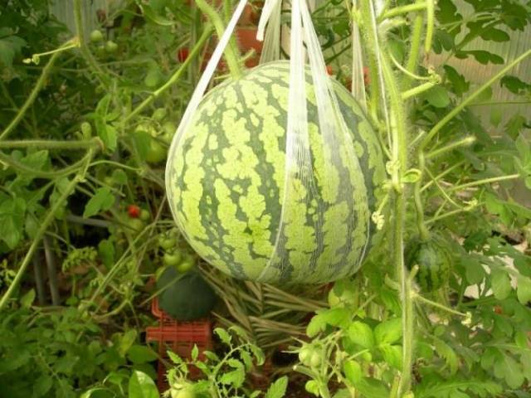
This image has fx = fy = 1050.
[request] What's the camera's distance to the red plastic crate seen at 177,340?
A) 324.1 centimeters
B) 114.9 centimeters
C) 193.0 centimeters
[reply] A) 324.1 centimeters
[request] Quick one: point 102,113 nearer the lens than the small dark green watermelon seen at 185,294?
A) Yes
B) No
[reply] A) Yes
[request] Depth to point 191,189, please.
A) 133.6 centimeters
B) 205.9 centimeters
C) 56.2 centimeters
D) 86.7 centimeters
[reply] B) 205.9 centimeters
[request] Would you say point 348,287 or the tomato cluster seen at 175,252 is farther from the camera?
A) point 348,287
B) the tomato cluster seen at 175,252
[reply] B) the tomato cluster seen at 175,252
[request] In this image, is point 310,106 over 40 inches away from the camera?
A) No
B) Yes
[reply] B) Yes
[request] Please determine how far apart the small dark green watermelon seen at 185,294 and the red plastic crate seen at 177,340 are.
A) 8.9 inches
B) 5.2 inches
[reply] A) 8.9 inches
